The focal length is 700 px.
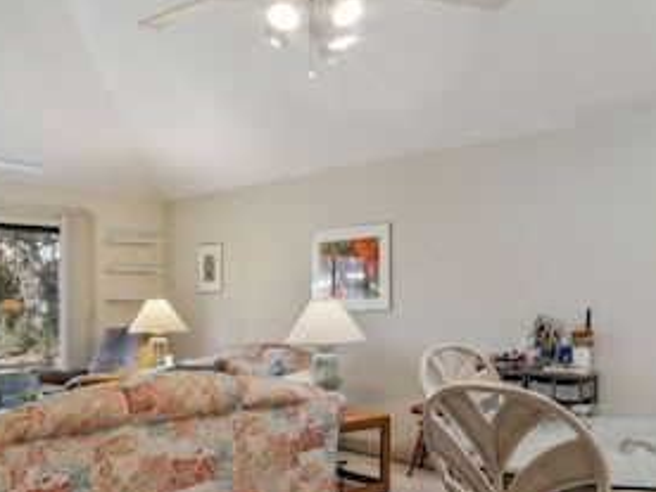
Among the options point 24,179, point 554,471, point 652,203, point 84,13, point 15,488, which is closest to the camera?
point 554,471

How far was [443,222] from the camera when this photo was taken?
5238mm

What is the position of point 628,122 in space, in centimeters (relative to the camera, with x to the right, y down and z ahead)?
(179, -72, 433)

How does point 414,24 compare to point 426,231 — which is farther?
point 426,231

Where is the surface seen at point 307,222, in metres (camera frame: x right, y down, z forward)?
(-0.19, -0.19, 6.26)

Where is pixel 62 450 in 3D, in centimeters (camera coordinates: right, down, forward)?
(-100, 77, 254)

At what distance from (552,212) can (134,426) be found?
3069mm

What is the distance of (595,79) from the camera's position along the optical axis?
13.6 ft

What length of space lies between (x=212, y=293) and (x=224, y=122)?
2069mm

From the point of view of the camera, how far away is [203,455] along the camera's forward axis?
9.67ft

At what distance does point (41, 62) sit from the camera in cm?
544

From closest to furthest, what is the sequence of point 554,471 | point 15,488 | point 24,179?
point 554,471 → point 15,488 → point 24,179

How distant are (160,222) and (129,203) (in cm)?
43

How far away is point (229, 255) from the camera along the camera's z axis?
277 inches

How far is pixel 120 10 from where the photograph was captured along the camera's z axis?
489 centimetres

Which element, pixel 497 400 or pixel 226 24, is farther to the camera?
pixel 226 24

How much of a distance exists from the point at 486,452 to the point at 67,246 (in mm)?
6140

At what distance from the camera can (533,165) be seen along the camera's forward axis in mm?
4758

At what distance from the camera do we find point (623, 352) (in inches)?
166

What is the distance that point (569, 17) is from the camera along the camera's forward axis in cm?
382

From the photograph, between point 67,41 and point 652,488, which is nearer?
point 652,488

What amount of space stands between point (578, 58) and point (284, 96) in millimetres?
2077

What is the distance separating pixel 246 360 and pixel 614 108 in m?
3.30
